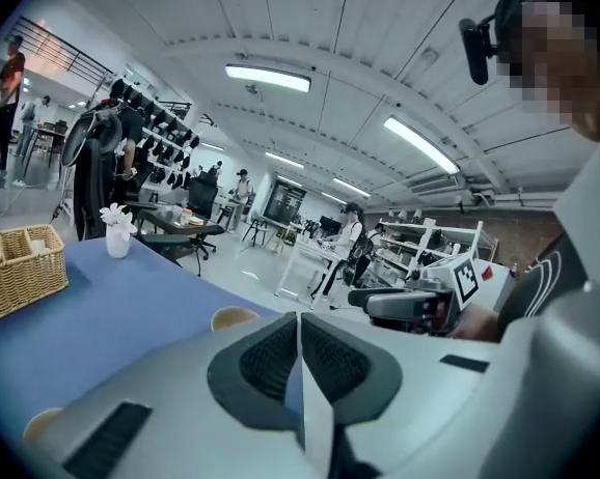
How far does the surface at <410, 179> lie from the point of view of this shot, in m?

It's about 2.925m away.

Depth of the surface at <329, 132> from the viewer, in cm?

Looks like 277.4cm.

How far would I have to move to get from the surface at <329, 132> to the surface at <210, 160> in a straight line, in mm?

About 3576mm.

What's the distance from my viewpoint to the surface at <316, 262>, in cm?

Looks like 211.0cm.

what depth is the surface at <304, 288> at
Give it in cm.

259.6cm, roughly.

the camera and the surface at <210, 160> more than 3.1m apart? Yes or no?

Yes

